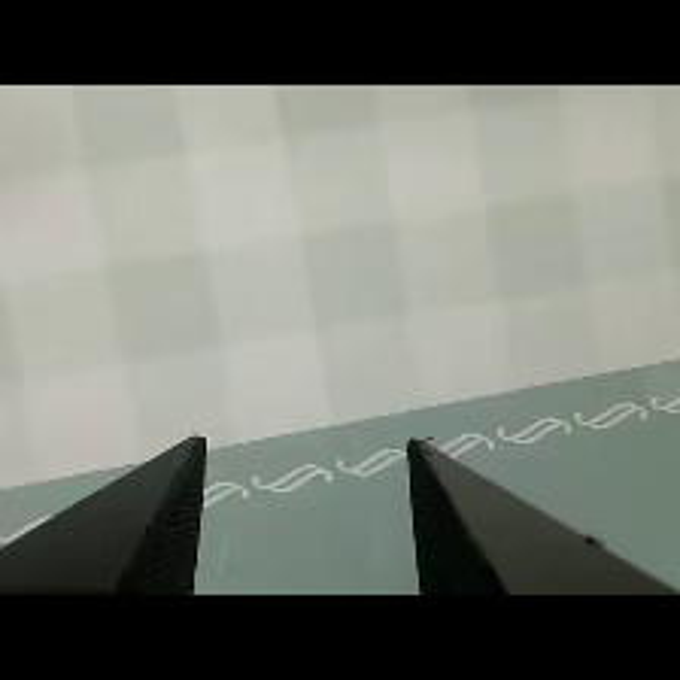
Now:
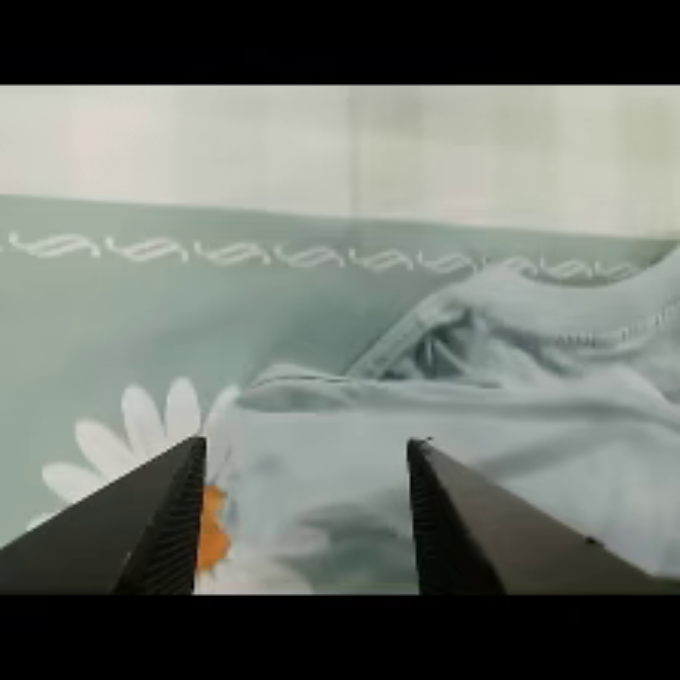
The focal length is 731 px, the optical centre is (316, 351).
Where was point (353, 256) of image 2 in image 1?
[346, 470]
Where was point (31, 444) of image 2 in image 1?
out of view
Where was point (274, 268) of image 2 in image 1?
[260, 505]
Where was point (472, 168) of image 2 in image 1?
[477, 333]
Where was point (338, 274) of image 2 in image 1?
[331, 494]
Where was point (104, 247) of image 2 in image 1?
hidden
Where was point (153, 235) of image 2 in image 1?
hidden
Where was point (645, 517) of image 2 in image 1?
out of view
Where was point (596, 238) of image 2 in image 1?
[653, 371]
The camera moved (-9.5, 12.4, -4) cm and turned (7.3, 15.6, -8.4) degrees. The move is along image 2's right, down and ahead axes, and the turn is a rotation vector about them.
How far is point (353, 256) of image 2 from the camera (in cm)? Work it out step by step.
Match in image 1: (346, 470)
Lens distortion: small
Corrected for the turn = (346, 470) rotated by (-7.3, -15.6, 8.4) degrees = (116, 562)
Shift in y = 562 − 256 = 306 px
Pixels from centre = 562 − 351 = 211 px
Depth = (focal length × move down − pixels from centre × move ahead) ÷ shift = (731 × 12.4 − 211 × (-4)) ÷ 306 = (9064.4 − (-844)) ÷ 306 = 9908.4 ÷ 306 = 32.4 cm
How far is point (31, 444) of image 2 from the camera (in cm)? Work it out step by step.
Match in image 1: out of view, so can't triangulate
Depth ≈ 26.8 cm
